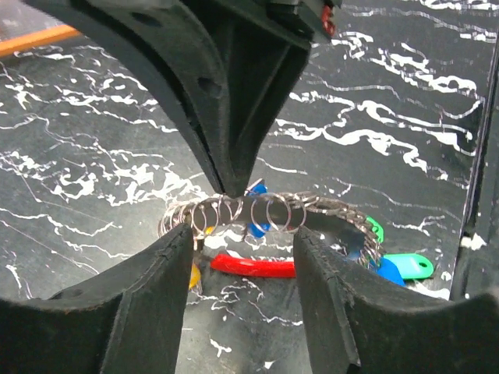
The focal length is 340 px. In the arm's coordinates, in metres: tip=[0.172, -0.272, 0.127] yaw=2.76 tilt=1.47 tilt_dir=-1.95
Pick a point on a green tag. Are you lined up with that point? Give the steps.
Green tag: pixel (412, 264)
Going straight down, the gripper lands at: (257, 303)
Gap right in the image ≈ 0.112 m
Gap up in the image ≈ 0.021 m
Image right, in the arm's axes = (cos(yaw), sin(yaw)) = (cos(2.76), sin(2.76)) = (-0.928, 0.372)
Image up, in the arm's axes = (-sin(yaw), cos(yaw)) = (-0.372, -0.928)
Move = gap right · image right + gap up · image up = 0.112 · (-0.928, 0.372) + 0.021 · (-0.372, -0.928) = (-0.112, 0.022) m
New position = tip + move = (0.172, -0.272) + (-0.112, 0.022) = (0.060, -0.250) m
Distance to move = √((-0.112)² + 0.022²) = 0.114 m
Lined up (within 0.02 m)? 0.114 ≥ 0.02, so no
